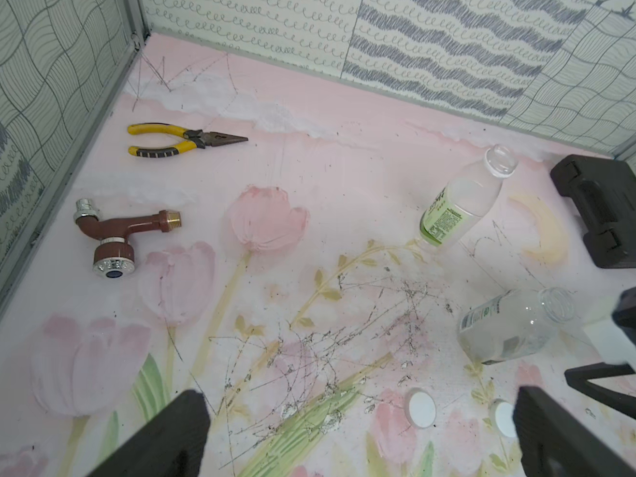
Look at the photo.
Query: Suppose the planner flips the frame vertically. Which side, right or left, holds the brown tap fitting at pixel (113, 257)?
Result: left
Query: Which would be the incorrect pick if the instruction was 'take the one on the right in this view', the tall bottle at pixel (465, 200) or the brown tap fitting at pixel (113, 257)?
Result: the brown tap fitting
